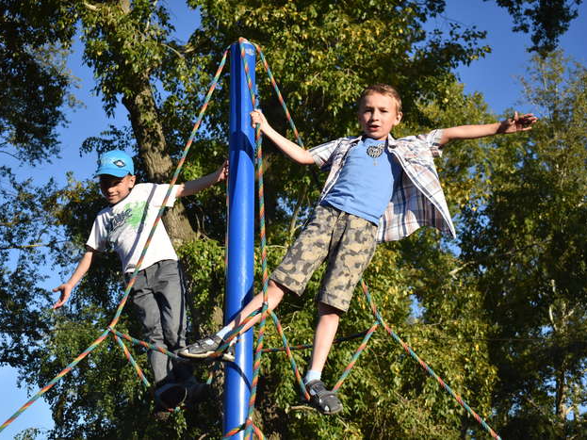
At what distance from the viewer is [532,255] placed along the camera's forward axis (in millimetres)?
12917

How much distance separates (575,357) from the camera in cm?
1307

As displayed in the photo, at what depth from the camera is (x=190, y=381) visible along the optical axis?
3381 mm

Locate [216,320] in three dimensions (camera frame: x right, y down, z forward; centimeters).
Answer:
(-86, 113, 750)

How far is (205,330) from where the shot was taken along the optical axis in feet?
24.2

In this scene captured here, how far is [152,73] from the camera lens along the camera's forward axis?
831 centimetres

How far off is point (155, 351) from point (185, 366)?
0.57ft

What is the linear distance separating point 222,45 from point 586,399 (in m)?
11.7

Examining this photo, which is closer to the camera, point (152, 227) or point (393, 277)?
point (152, 227)

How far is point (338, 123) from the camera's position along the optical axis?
871 centimetres

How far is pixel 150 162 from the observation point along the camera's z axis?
811 cm

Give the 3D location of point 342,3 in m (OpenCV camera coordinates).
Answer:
(0.63, -2.81, 8.72)

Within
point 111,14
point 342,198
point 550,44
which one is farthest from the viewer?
point 550,44

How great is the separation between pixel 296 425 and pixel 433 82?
481 centimetres

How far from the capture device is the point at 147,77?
26.6ft

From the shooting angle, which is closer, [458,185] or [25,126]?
[458,185]

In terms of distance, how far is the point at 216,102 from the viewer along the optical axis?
843 cm

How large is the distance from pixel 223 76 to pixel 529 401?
10.2m

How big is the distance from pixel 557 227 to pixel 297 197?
5.39m

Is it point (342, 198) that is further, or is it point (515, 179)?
point (515, 179)

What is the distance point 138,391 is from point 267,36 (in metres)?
5.77

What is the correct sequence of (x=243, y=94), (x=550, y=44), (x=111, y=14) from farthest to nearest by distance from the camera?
(x=550, y=44) > (x=111, y=14) > (x=243, y=94)

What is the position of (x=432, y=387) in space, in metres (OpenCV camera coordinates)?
(1.69, 2.03, 8.17)
